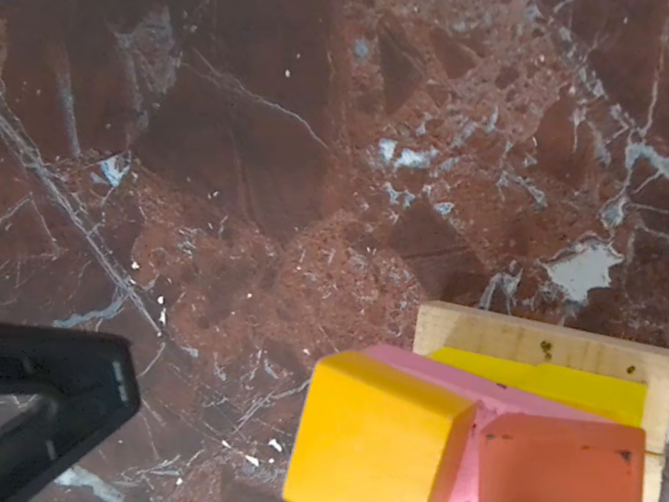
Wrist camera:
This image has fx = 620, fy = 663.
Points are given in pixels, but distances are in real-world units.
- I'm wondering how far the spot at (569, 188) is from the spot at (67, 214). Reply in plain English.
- roughly 18.9 cm
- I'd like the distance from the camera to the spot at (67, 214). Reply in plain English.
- Somewhere near 27.3 cm.
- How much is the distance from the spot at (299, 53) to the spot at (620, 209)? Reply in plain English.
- ~11.4 cm
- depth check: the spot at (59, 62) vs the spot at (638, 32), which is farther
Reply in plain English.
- My answer is the spot at (59, 62).
